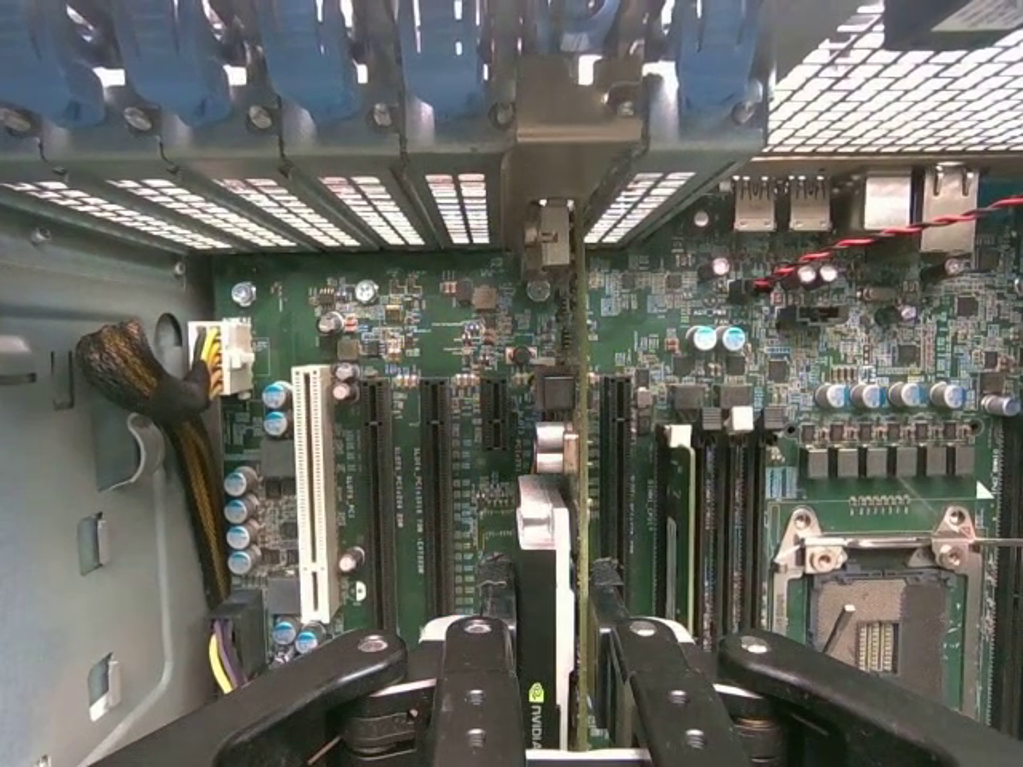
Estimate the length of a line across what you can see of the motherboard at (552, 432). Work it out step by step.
Real size: about 27.5 cm
Edge pixels: (223, 407), (999, 467)
Apparent size = sqrt((999 - 223)^2 + (467 - 407)^2) = 778 px
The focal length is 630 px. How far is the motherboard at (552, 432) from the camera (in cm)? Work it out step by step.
Distance = focal length * real size / apparent size = 630 * 27.5 / 778 = 22.3 cm
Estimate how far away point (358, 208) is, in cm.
14.6
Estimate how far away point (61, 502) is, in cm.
14.9
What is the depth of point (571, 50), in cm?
10.0
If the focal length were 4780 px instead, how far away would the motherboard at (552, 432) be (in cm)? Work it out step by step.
Distance = focal length * real size / apparent size = 4780 * 27.5 / 778 = 169.0 cm
